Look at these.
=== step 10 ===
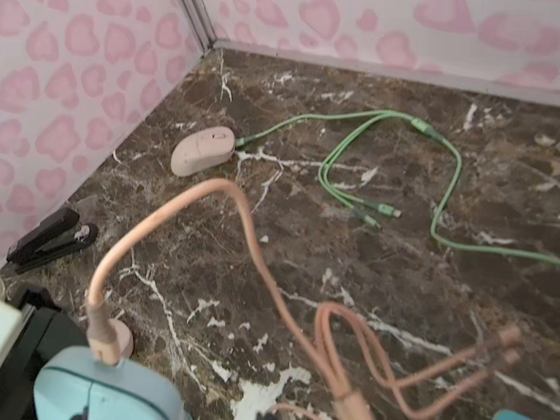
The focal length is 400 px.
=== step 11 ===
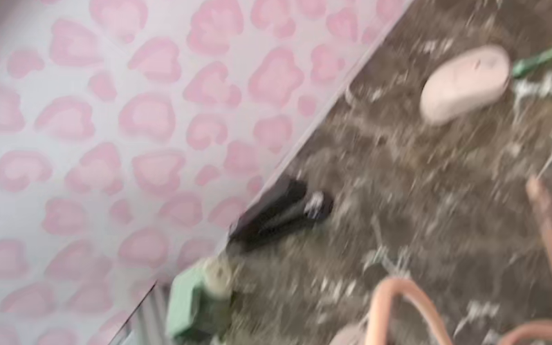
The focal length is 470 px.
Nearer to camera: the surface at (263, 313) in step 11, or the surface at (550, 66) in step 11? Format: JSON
{"answer": "surface at (550, 66) in step 11"}
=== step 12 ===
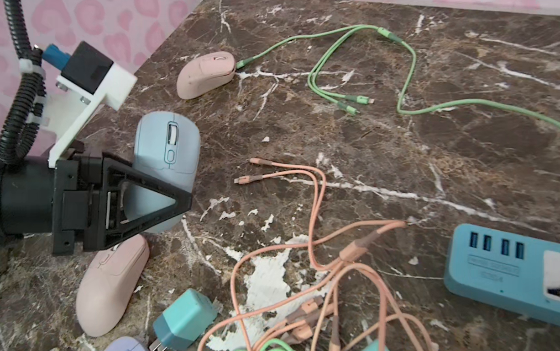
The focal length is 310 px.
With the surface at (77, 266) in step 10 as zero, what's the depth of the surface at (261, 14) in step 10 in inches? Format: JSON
{"answer_in": 6}
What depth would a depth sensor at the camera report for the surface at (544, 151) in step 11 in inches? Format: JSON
{"answer_in": 16}
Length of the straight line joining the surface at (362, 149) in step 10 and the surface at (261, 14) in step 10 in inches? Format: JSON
{"answer_in": 13}
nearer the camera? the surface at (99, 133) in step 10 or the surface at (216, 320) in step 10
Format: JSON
{"answer": "surface at (216, 320) in step 10"}
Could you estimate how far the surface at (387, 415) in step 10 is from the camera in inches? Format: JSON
{"answer_in": 15}
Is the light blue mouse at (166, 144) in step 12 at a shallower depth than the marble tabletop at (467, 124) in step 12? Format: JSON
{"answer": true}
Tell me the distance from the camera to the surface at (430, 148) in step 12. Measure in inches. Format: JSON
{"answer_in": 13}
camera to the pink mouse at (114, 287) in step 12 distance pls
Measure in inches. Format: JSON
{"answer_in": 13}
